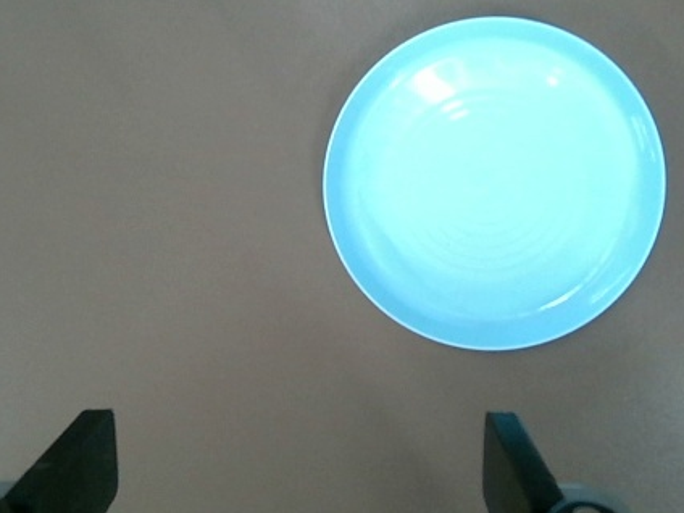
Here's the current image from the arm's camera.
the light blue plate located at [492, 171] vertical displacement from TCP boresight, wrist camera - 6.7 cm up
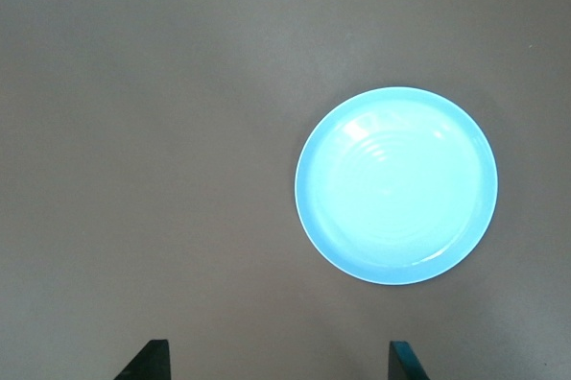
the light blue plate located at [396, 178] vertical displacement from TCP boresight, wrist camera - 8.6 cm up
